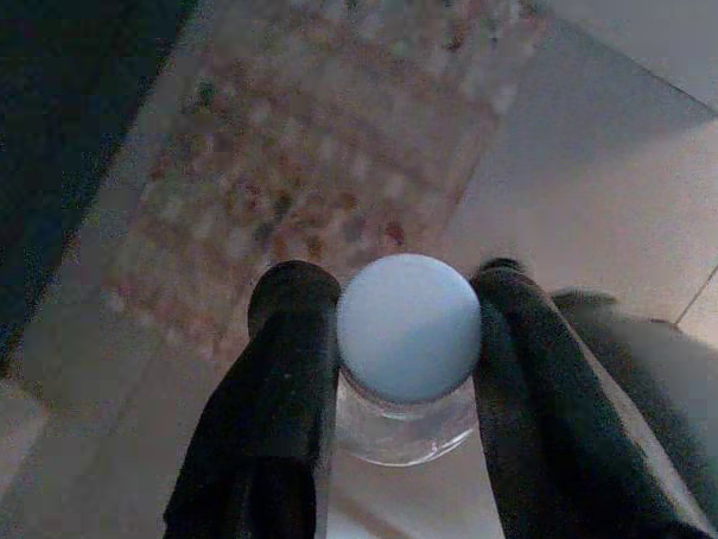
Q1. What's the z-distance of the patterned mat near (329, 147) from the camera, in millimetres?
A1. Looks like 688 millimetres.

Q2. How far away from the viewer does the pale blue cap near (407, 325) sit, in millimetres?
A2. Approximately 86 millimetres.

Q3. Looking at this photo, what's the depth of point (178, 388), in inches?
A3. Maybe 29.4 inches.

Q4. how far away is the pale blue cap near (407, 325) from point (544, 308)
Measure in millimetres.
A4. ~23 millimetres

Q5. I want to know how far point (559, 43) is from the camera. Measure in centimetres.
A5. Roughly 64.0 centimetres from the viewpoint.

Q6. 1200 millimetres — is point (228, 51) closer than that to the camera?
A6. yes

